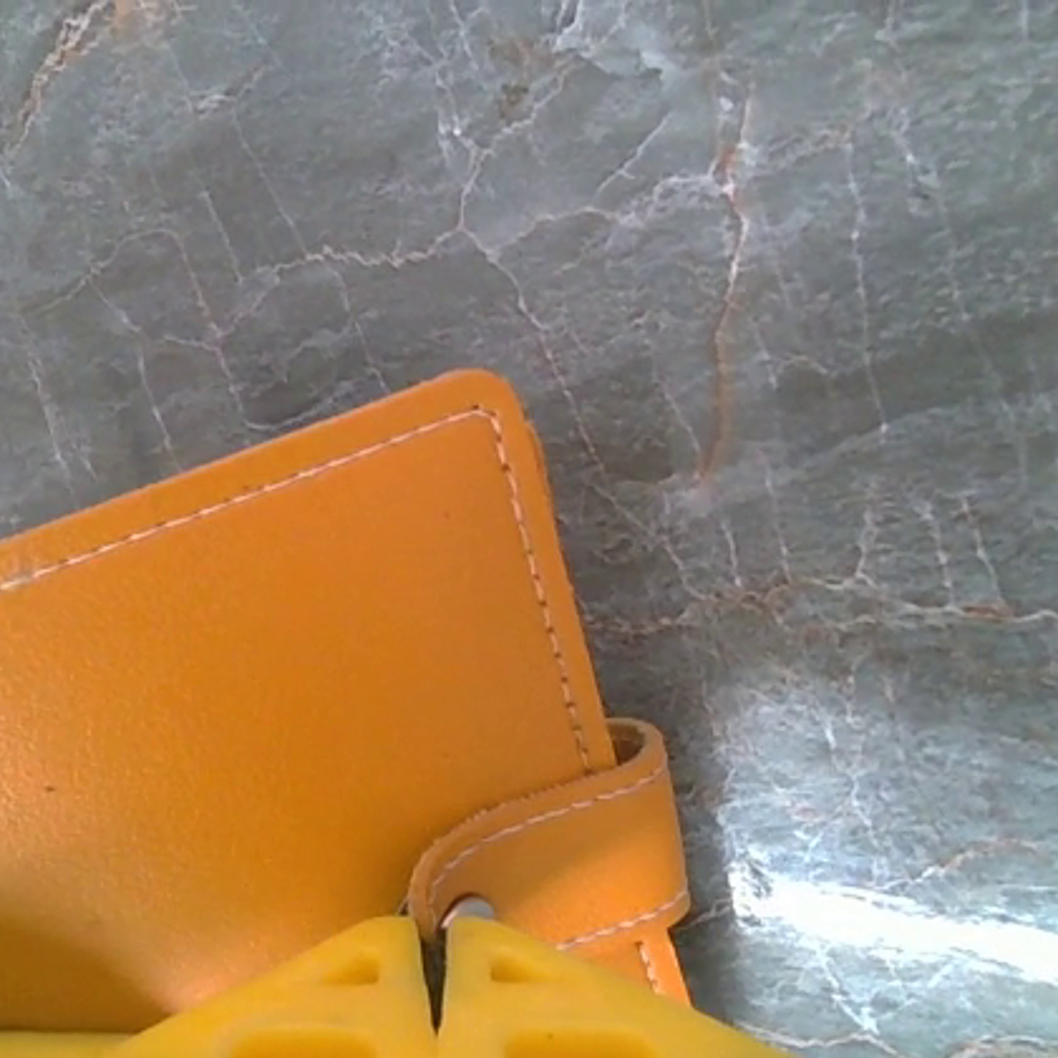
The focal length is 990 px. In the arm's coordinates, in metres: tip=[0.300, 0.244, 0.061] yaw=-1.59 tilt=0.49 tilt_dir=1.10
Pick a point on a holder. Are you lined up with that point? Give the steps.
Holder: pixel (182, 706)
Where the gripper would land: (476, 929)
Offset right in the image ≈ -0.023 m
Offset up in the image ≈ 0.025 m
Image right, in the arm's axes = (cos(yaw), sin(yaw)) = (cos(-1.59), sin(-1.59)) = (-0.019, -1.000)
Image up, in the arm's axes = (-sin(yaw), cos(yaw)) = (1.000, -0.019)
Move = offset right × image right + offset up × image up = -0.023 × (-0.019, -1.000) + 0.025 × (1.000, -0.019) = (0.025, 0.023) m
New position = tip + move = (0.300, 0.244) + (0.025, 0.023) = (0.325, 0.267) m
Distance to move = √(0.025² + 0.023²) = 0.034 m
Lined up (within 0.02 m)? 0.034 ≥ 0.02, so no
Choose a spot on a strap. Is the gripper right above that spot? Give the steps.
Strap: pixel (573, 845)
Where the gripper would land: (476, 929)
Offset right in the image ≈ 0.008 m
Offset up in the image ≈ 0.007 m
Image right, in the arm's axes = (cos(yaw), sin(yaw)) = (cos(-1.59), sin(-1.59)) = (-0.019, -1.000)
Image up, in the arm's axes = (-sin(yaw), cos(yaw)) = (1.000, -0.019)
Move = offset right × image right + offset up × image up = 0.008 × (-0.019, -1.000) + 0.007 × (1.000, -0.019) = (0.007, -0.008) m
New position = tip + move = (0.300, 0.244) + (0.007, -0.008) = (0.307, 0.236) m
Distance to move = √(0.007² + (-0.008)²) = 0.011 m
Lined up (within 0.02 m)? 0.011 < 0.02, so yes
